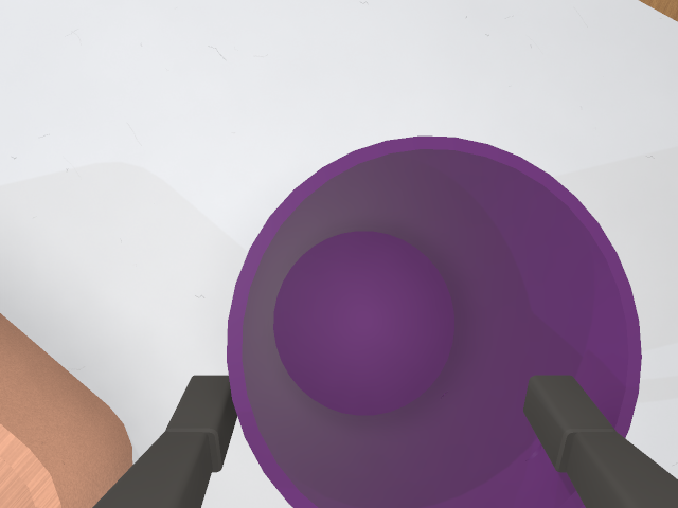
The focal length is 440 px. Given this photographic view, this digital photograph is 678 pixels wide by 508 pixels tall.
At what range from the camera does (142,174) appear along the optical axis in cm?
20.0

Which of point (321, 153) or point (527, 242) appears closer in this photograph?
point (527, 242)

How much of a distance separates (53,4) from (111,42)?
0.032 m

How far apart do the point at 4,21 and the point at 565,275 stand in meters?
0.255

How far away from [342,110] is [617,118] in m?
0.140

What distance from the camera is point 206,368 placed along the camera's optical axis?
193 mm

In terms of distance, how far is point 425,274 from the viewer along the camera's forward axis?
0.663ft

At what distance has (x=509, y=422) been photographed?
127mm

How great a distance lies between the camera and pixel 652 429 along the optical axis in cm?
20.8

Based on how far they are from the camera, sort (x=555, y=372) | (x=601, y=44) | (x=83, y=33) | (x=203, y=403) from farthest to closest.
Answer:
(x=601, y=44)
(x=83, y=33)
(x=555, y=372)
(x=203, y=403)

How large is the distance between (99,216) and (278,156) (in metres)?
0.084

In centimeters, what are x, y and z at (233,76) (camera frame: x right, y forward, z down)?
(-5.0, 20.9, -8.4)

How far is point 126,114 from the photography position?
202 millimetres

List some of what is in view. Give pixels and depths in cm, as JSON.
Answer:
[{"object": "mug", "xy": [425, 329], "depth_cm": 19.9}]

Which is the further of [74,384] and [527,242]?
[74,384]

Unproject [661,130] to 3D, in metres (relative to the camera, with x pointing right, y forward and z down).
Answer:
(0.165, 0.226, -0.063)

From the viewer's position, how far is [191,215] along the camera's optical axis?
200mm

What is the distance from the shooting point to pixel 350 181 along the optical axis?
10.7 cm
